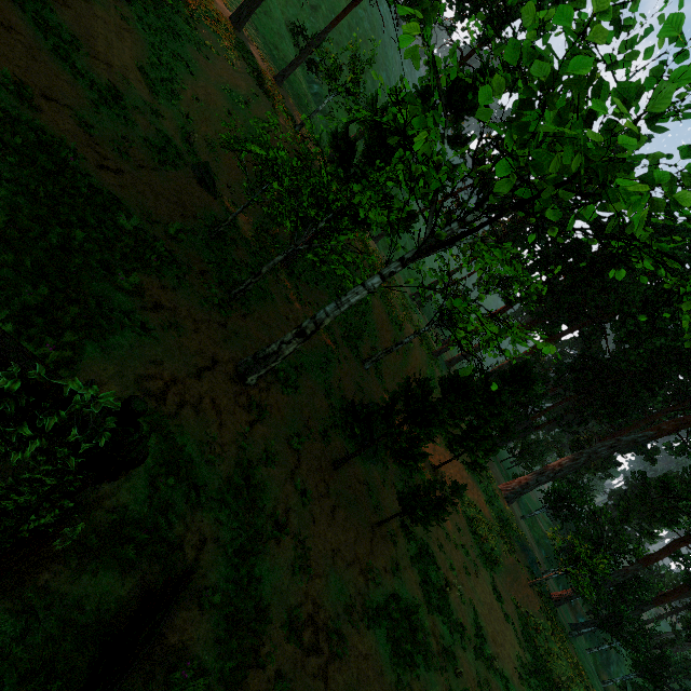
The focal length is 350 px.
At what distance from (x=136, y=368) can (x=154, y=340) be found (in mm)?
1112

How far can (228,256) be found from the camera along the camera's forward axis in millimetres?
14797

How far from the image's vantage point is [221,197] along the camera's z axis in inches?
733

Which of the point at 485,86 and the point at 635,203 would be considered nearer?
the point at 635,203

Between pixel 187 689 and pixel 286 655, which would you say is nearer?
pixel 187 689

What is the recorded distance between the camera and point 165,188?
44.5 ft

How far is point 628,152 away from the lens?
31.9ft

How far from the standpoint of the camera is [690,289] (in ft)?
19.9

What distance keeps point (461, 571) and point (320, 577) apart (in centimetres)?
1210

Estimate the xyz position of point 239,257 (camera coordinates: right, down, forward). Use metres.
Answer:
(-4.82, -3.99, 15.66)

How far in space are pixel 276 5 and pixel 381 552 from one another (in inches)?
2142

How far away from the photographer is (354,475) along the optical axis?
14.1 metres

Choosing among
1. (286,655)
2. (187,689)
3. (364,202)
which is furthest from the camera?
(364,202)

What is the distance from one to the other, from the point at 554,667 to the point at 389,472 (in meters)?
17.3

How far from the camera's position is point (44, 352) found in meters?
5.82

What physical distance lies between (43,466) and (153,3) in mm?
26455

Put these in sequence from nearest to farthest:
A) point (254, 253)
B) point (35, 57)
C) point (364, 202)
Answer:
1. point (364, 202)
2. point (35, 57)
3. point (254, 253)

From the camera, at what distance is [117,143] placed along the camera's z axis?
484 inches

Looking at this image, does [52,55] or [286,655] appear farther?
[52,55]

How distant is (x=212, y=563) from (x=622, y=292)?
44.0 metres

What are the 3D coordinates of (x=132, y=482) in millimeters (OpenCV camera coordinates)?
(-3869, 2478, 6270)

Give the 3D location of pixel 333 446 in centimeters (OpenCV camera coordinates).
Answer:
(-50, 410, 1403)

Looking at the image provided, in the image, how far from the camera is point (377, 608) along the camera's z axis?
413 inches
